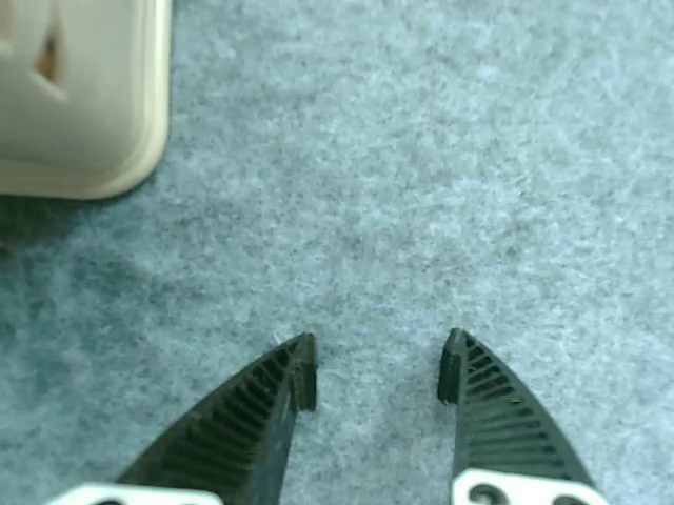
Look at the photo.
The distance from the camera to the carpet at (475, 159) comes out to 13.2 cm.
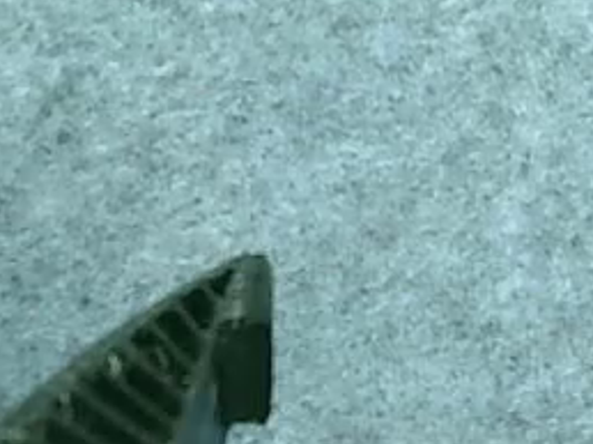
The distance from the camera to the spot at (49, 362) comes out to 17.6 cm.
